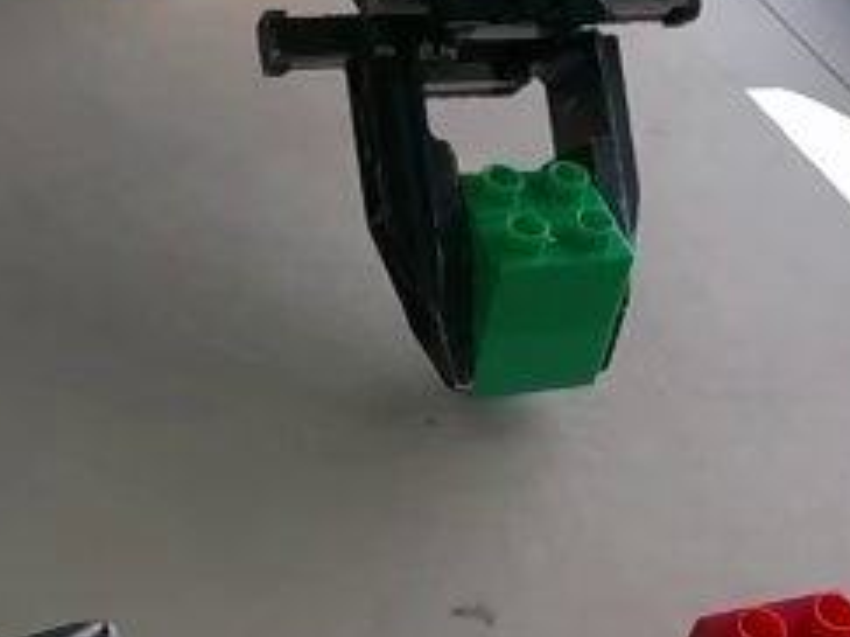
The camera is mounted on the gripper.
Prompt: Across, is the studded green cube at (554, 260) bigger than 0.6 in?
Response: Yes.

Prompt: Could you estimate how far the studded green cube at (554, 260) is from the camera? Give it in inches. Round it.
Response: Looking through the camera, the studded green cube at (554, 260) is about 11 in away.

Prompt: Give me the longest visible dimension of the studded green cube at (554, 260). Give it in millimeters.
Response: The object referred to as the studded green cube at (554, 260) is roughly 45 mm long.

